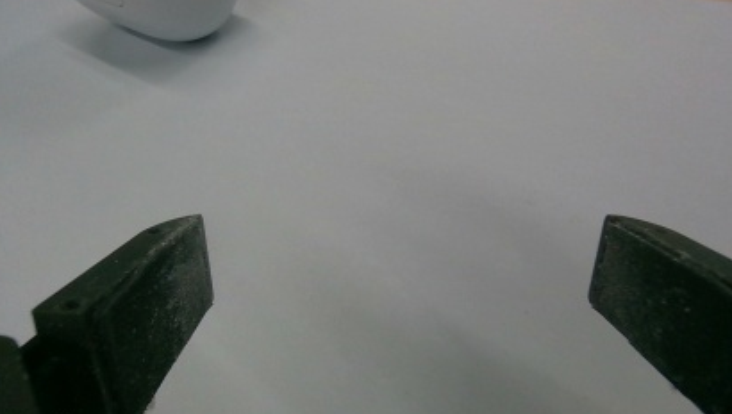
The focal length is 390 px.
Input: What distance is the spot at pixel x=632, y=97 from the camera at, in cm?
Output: 19.9 cm
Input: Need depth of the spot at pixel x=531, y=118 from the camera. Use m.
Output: 0.195 m
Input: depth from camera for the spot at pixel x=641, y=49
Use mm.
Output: 224 mm
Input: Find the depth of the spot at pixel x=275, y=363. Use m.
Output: 0.130 m
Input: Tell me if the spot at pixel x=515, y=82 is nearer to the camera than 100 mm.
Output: No
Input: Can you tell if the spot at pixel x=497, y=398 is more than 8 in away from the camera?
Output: No
